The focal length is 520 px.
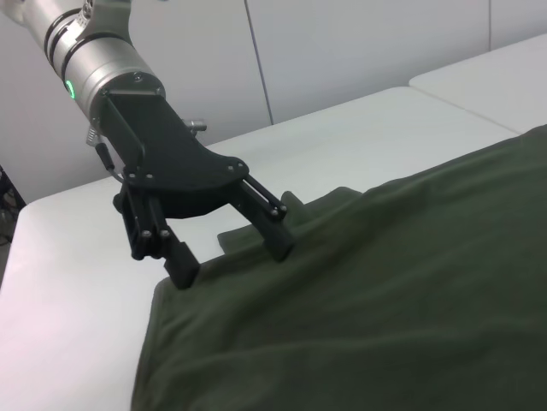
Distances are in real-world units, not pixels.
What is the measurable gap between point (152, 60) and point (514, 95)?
504mm

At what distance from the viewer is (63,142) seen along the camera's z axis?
76.8cm

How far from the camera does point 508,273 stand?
399 millimetres

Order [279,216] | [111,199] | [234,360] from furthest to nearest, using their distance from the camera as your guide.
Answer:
[111,199], [234,360], [279,216]

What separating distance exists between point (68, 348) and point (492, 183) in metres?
0.416

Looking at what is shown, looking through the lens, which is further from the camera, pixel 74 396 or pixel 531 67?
pixel 531 67

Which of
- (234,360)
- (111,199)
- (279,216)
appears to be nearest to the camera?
(279,216)

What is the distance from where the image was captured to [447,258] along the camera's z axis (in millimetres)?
429

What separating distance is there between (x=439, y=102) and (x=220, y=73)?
0.328 meters

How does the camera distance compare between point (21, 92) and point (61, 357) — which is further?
point (21, 92)

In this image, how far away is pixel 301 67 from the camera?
32.91 inches

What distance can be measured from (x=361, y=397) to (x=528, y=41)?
2.485ft

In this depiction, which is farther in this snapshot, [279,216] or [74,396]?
[74,396]

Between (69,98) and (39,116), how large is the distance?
0.160 ft

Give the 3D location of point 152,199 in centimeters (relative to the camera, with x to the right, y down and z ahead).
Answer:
(-7.0, -0.4, 29.0)

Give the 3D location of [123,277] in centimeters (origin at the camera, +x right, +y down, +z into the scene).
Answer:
(-15.1, 6.8, 50.7)

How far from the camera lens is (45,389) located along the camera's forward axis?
15.55 inches

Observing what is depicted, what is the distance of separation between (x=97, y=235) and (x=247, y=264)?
0.212 meters

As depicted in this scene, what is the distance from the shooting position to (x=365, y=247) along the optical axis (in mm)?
462

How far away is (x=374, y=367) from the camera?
0.348 meters

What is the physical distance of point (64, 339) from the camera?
0.442m

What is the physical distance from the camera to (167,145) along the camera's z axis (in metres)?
0.317

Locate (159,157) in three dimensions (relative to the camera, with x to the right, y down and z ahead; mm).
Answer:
(-71, -29, 308)
